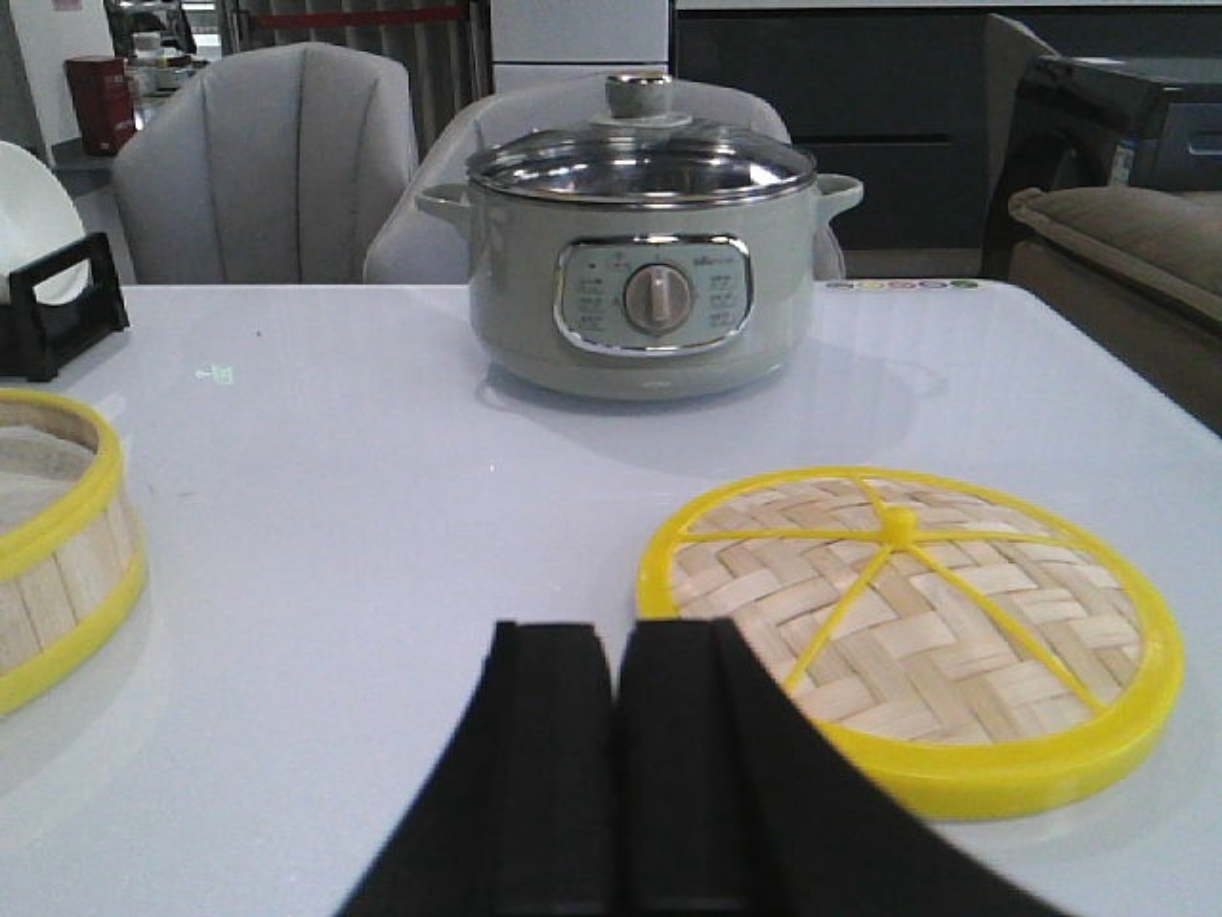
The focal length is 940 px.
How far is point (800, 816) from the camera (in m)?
0.078
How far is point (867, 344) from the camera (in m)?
0.726
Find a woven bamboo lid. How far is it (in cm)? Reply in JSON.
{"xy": [917, 619], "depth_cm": 36.2}
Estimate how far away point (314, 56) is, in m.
1.434
